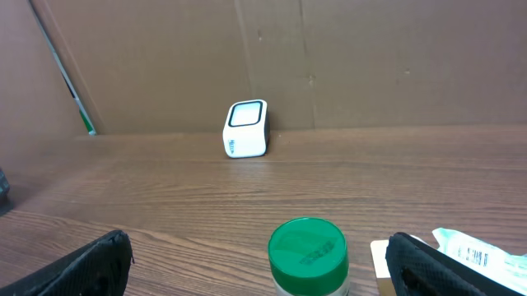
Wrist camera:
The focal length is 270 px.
In order to align with the green ribbed lid at pixel (308,247), should the arm translate left or right? Use a full sentence.

To reach the green ribbed lid at pixel (308,247), the hand has to go right.

Along the gripper's own up/down axis, how far is the green ribbed lid at pixel (308,247) from the gripper's pointing line in inches? Use a full sentence.

In the gripper frame, the vertical correction needed to align with the green ribbed lid at pixel (308,247) is 3.7 inches down.

which way to nudge the arm for the pale green packet at pixel (502,266), left or right
Use a full sentence.

To center on the pale green packet at pixel (502,266), the arm must translate right.

Does the TCP fall short of the pale green packet at pixel (502,266) after 4 inches along its heading?

nope

